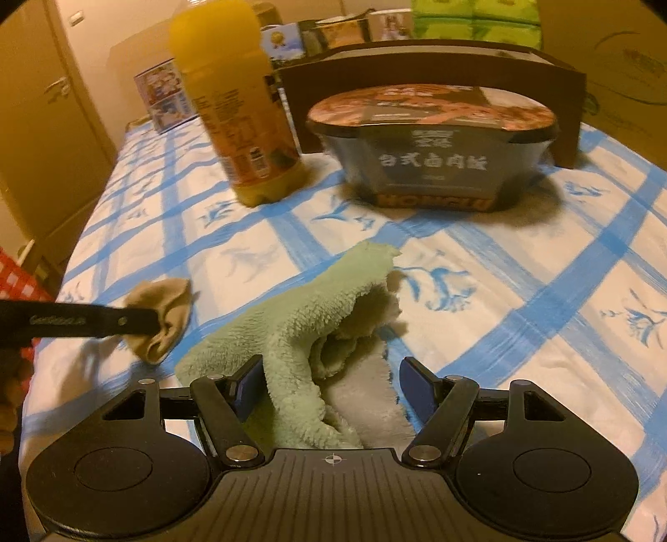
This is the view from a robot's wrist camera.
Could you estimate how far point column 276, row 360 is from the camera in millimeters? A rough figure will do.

122

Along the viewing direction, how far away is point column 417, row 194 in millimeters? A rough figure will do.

237

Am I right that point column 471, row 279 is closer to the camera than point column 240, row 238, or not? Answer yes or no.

Yes.

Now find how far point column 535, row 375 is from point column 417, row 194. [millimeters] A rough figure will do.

163

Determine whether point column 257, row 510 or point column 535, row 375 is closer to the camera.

point column 257, row 510

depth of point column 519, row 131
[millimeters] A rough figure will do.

159

